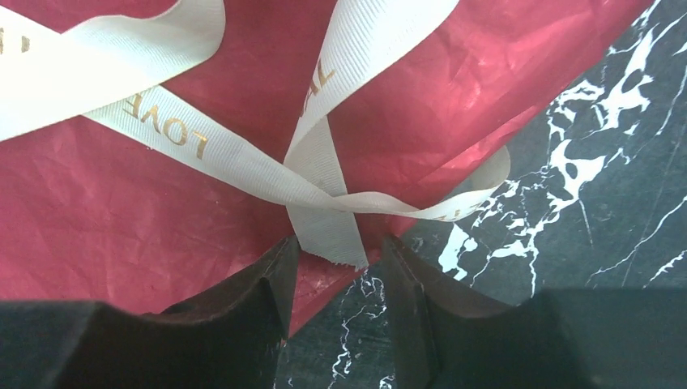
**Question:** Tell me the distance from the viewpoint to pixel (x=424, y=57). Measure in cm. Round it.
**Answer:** About 10 cm from the camera.

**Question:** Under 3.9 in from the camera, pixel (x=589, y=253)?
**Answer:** No

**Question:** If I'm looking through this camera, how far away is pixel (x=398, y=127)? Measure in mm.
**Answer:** About 115 mm.

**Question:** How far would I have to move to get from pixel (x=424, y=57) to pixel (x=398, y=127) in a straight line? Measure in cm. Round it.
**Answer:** Estimated: 2 cm.

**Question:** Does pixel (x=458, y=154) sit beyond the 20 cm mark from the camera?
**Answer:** No

